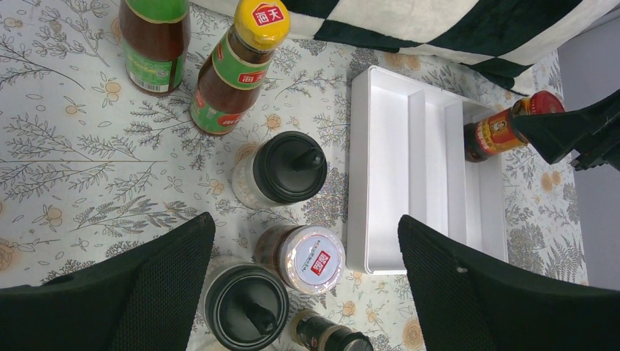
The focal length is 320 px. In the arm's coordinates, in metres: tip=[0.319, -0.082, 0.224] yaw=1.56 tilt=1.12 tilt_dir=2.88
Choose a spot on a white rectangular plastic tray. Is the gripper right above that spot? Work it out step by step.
White rectangular plastic tray: pixel (414, 178)
Spot straight below the gripper: (218, 229)
Gap right in the picture ≈ 0.280 m
Gap up in the picture ≈ 0.078 m
Picture right, in the arm's axes = (cos(yaw), sin(yaw)) = (cos(1.56), sin(1.56)) = (0.011, 1.000)
Picture up, in the arm's axes = (-sin(yaw), cos(yaw)) = (-1.000, 0.011)
Move = gap right × picture right + gap up × picture up = 0.280 × (0.011, 1.000) + 0.078 × (-1.000, 0.011) = (-0.075, 0.281) m
New position = tip + move = (0.319, -0.082) + (-0.075, 0.281) = (0.244, 0.199) m
Distance to move = √((-0.075)² + 0.281²) = 0.291 m
Lined up (within 0.02 m)? 0.291 ≥ 0.02, so no
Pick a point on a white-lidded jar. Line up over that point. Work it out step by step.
White-lidded jar: pixel (300, 250)
Spot straight below the gripper: (218, 229)
Gap right in the picture ≈ 0.052 m
Gap up in the picture ≈ -0.020 m
Picture right, in the arm's axes = (cos(yaw), sin(yaw)) = (cos(1.56), sin(1.56)) = (0.011, 1.000)
Picture up, in the arm's axes = (-sin(yaw), cos(yaw)) = (-1.000, 0.011)
Move = gap right × picture right + gap up × picture up = 0.052 × (0.011, 1.000) + (-0.020) × (-1.000, 0.011) = (0.021, 0.052) m
New position = tip + move = (0.319, -0.082) + (0.021, 0.052) = (0.340, -0.030) m
Distance to move = √(0.021² + 0.052²) = 0.056 m
Lined up already (within 0.02 m)? 0.056 ≥ 0.02, so no
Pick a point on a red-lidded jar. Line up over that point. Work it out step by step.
Red-lidded jar: pixel (491, 135)
Spot straight below the gripper: (218, 229)
Gap right in the picture ≈ 0.368 m
Gap up in the picture ≈ 0.138 m
Picture right, in the arm's axes = (cos(yaw), sin(yaw)) = (cos(1.56), sin(1.56)) = (0.011, 1.000)
Picture up, in the arm's axes = (-sin(yaw), cos(yaw)) = (-1.000, 0.011)
Move = gap right × picture right + gap up × picture up = 0.368 × (0.011, 1.000) + 0.138 × (-1.000, 0.011) = (-0.134, 0.370) m
New position = tip + move = (0.319, -0.082) + (-0.134, 0.370) = (0.185, 0.288) m
Distance to move = √((-0.134)² + 0.370²) = 0.394 m
Lined up already (within 0.02 m)? 0.394 ≥ 0.02, so no
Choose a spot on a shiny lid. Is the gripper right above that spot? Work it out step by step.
Shiny lid: pixel (261, 14)
Spot straight below the gripper: (218, 229)
Gap right in the picture ≈ -0.019 m, after correcting for the viewing angle (in raw pixels, the point is right of the landing spot)
Gap up in the picture ≈ 0.118 m
Picture right, in the arm's axes = (cos(yaw), sin(yaw)) = (cos(1.56), sin(1.56)) = (0.011, 1.000)
Picture up, in the arm's axes = (-sin(yaw), cos(yaw)) = (-1.000, 0.011)
Move = gap right × picture right + gap up × picture up = -0.019 × (0.011, 1.000) + 0.118 × (-1.000, 0.011) = (-0.118, -0.018) m
New position = tip + move = (0.319, -0.082) + (-0.118, -0.018) = (0.201, -0.100) m
Distance to move = √((-0.118)² + (-0.018)²) = 0.119 m
Lined up (within 0.02 m)? 0.119 ≥ 0.02, so no
